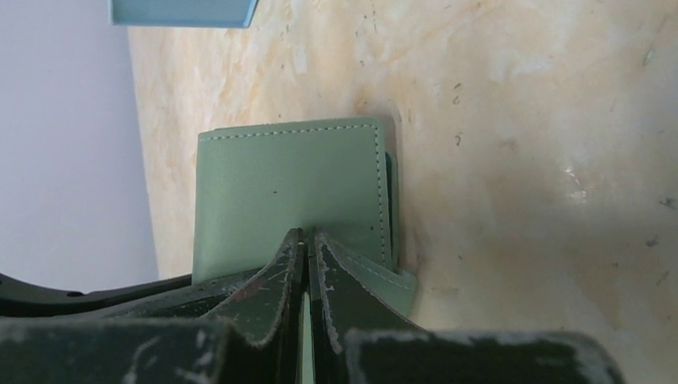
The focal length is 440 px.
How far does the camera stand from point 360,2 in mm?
162

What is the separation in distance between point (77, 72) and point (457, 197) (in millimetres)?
743

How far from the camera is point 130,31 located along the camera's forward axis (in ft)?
2.169

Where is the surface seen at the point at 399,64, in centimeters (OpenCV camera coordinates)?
(2.1, -4.4, 14.8)

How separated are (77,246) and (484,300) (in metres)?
0.683

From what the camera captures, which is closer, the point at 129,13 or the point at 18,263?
the point at 129,13

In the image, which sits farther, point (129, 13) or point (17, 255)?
point (17, 255)

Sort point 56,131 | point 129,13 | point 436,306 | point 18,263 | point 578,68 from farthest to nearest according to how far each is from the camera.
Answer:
point 56,131
point 18,263
point 129,13
point 436,306
point 578,68

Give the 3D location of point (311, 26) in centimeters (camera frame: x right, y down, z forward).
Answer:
(-1.3, -7.5, 19.5)

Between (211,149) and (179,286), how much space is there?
55 mm

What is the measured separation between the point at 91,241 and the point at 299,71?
592 millimetres

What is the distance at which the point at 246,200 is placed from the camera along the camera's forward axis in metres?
0.150

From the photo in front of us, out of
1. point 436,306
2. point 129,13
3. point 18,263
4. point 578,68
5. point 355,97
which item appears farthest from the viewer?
point 18,263

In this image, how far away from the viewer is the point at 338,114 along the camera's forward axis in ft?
0.603

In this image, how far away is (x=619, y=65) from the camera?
3.60 inches

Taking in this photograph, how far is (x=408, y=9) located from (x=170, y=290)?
131 mm

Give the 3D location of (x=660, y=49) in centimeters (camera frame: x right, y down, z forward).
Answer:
(6.2, -2.8, 8.5)

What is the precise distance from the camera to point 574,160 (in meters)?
0.102

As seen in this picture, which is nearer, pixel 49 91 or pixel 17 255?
pixel 17 255

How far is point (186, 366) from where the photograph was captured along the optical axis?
0.103 ft

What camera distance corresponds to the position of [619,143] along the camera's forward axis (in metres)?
0.094

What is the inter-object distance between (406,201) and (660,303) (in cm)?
7.8

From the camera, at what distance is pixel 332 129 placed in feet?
0.487
